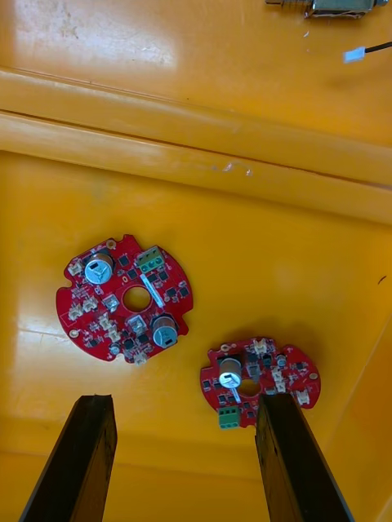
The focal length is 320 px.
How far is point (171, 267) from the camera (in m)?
0.218
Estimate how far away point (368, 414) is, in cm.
24.5
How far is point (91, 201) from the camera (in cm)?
20.6
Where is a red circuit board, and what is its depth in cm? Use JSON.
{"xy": [97, 329], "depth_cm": 22.4}
